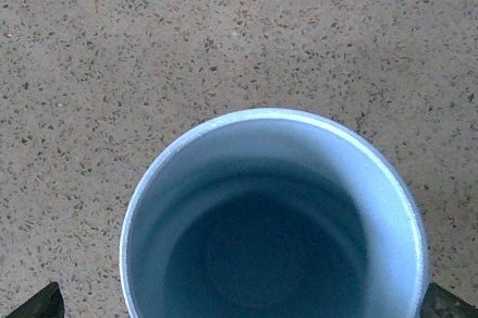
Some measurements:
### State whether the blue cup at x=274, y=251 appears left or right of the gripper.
right

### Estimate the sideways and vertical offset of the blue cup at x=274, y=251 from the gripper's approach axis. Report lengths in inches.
1.1 right, 2.2 down

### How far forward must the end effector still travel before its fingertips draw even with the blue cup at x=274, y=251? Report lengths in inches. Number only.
3.8

